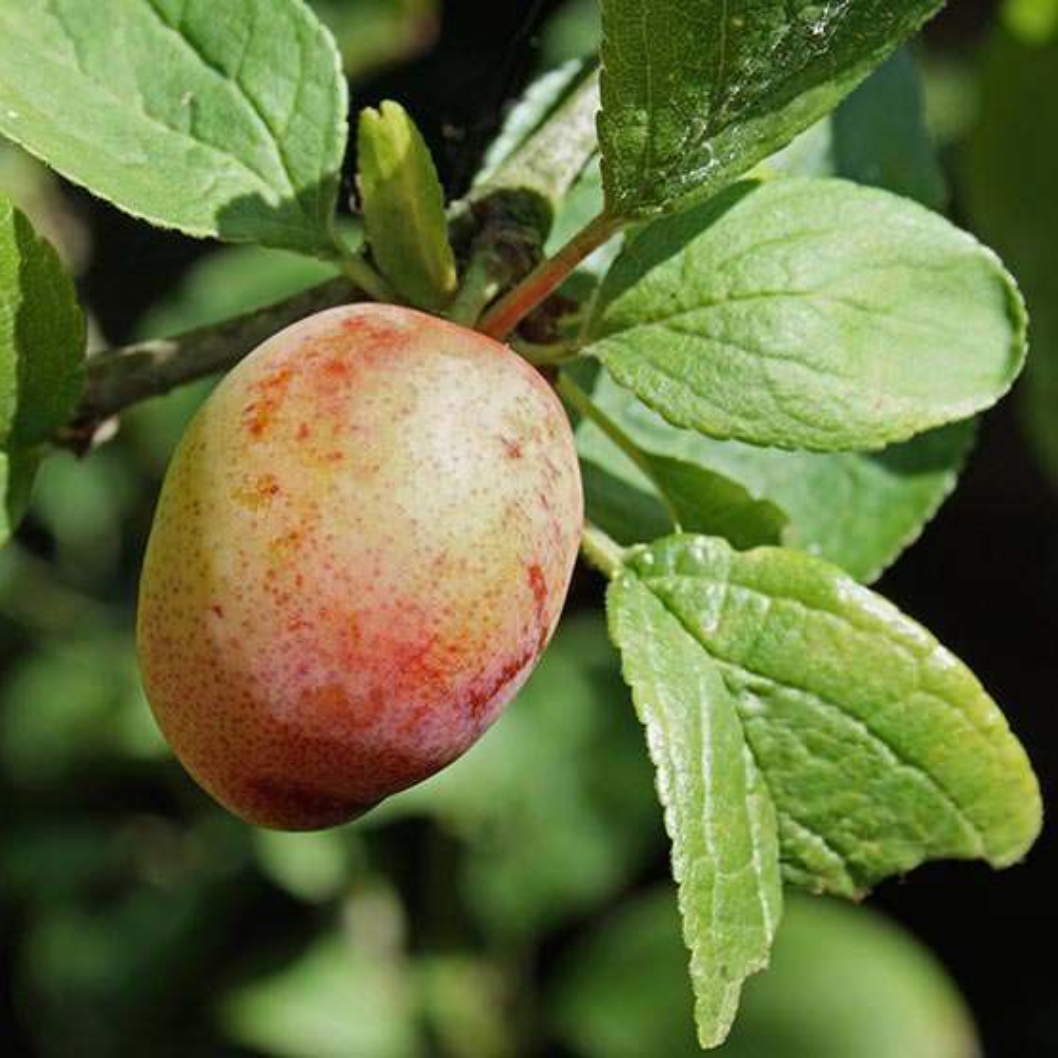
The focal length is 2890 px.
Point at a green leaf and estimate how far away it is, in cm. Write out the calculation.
Position in the image: (704, 803)
Edges: (639, 578), (723, 1039)
Span in pixels = √((723 − 639)² + (1039 − 578)²) = 469 px
Physical span ≈ 4.3 cm
Distance from the camera = focal length × physical span ÷ span in pixels = 2890 × 4.3 ÷ 469 = 26.5 cm
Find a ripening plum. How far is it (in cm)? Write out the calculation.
Position in the image: (355, 561)
Edges: (233, 809), (466, 332)
Span in pixels = √((466 − 233)² + (809 − 332)²) = 531 px
Physical span ≈ 4.6 cm
Distance from the camera = focal length × physical span ÷ span in pixels = 2890 × 4.6 ÷ 531 = 25.0 cm
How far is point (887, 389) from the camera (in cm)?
26.6
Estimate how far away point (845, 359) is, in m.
0.267
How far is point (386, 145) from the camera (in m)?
0.269
